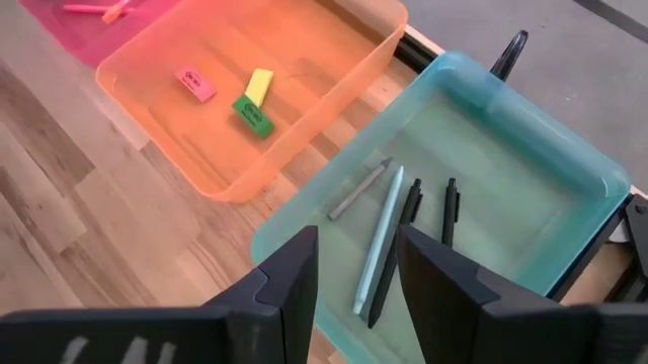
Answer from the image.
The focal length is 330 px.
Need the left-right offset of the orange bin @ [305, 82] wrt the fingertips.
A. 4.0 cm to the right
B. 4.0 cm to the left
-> B
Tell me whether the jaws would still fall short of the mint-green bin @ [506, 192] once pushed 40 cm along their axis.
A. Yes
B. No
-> B
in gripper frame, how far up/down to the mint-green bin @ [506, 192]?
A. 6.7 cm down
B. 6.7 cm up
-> A
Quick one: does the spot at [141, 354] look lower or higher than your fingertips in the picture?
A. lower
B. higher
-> A
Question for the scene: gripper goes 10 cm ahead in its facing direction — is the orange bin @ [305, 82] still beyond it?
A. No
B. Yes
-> B
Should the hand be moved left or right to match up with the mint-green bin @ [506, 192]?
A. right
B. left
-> A
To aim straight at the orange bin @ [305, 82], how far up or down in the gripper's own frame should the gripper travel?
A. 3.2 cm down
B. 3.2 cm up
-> B
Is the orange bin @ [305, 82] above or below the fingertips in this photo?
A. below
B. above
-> B
